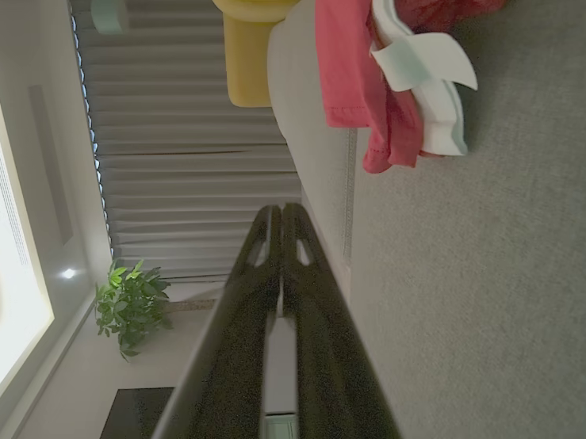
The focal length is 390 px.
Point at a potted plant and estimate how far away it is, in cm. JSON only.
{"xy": [131, 297], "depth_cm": 347.2}
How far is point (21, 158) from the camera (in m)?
3.225
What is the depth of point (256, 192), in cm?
415.6
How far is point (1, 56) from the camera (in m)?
2.957
